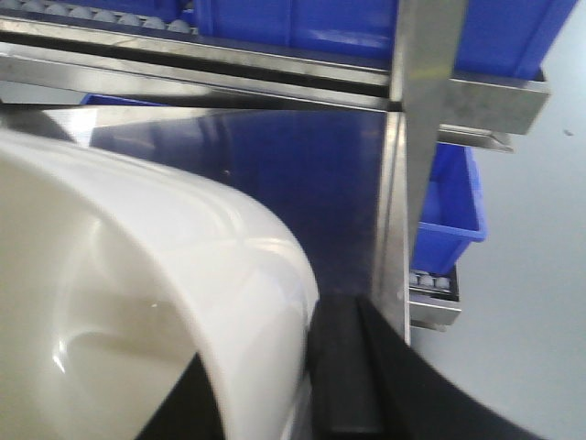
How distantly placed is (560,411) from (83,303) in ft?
4.210

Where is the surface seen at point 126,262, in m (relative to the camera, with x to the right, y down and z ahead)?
(-0.065, 0.023, 0.179)

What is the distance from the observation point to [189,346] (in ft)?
0.562

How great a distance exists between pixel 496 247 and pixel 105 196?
1.484 m

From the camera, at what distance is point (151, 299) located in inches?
6.94

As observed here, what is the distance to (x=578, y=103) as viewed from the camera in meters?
1.847

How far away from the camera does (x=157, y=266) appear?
7.7 centimetres

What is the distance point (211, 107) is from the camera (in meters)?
0.596

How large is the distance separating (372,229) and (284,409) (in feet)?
1.033

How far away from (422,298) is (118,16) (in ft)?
2.811

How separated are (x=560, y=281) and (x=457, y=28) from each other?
3.680ft

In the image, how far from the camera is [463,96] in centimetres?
56.6

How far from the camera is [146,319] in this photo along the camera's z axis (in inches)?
6.91

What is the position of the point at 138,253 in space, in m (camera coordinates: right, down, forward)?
(-0.060, 0.019, 0.178)

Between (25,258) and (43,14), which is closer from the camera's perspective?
(25,258)

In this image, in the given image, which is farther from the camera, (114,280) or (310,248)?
(310,248)

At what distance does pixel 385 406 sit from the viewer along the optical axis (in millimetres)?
74

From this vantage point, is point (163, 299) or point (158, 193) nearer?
point (158, 193)

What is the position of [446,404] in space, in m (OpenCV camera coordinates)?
(0.024, 0.031, 0.070)

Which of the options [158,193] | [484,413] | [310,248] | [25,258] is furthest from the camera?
[310,248]

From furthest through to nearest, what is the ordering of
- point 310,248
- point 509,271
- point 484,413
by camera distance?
point 509,271 → point 310,248 → point 484,413

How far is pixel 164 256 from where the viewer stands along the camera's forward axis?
0.079m

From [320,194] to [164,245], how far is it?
1.168ft
